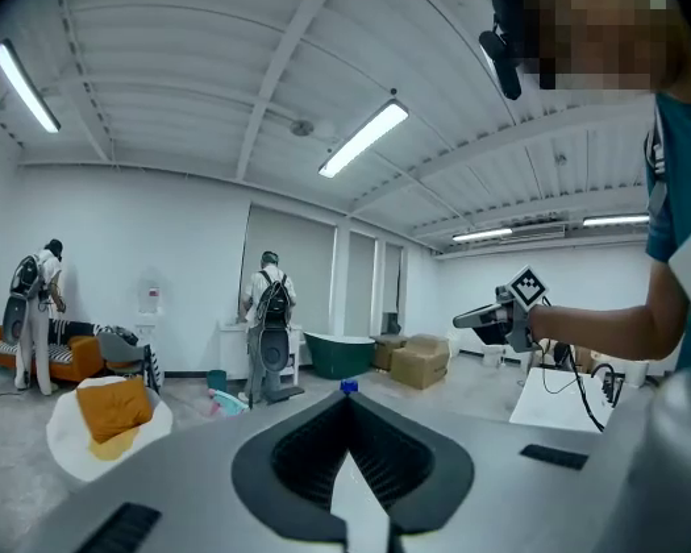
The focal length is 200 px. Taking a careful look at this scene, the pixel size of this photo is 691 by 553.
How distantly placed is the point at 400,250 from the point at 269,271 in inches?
135.87

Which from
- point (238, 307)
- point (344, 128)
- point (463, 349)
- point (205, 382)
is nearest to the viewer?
point (344, 128)

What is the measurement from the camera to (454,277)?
15.988 ft

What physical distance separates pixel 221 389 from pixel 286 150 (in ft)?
9.450

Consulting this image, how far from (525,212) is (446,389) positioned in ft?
10.370

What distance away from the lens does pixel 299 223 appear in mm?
3357

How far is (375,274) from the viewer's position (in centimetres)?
420.1

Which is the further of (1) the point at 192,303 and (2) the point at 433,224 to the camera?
(2) the point at 433,224

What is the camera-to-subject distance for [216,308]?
2.462 metres

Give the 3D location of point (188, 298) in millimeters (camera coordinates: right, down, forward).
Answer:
(-2084, 254, 2253)

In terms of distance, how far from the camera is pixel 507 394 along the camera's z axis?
2.102 meters

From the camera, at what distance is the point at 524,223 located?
316.1 cm

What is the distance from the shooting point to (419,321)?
4716mm

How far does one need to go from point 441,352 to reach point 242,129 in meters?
3.977

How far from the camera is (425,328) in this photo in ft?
15.953

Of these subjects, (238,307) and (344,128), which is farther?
(238,307)

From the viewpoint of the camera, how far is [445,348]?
2.892 meters

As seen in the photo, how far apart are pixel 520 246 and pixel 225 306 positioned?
564.2 cm

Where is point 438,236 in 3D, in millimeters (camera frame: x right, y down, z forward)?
(2294, -1020, 4602)

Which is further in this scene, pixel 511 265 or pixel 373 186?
pixel 511 265

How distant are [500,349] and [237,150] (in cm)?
563.4

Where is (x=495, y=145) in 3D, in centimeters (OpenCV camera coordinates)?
(149.6, -136.7, 153.8)

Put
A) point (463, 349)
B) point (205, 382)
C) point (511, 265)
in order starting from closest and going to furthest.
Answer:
point (205, 382) → point (511, 265) → point (463, 349)
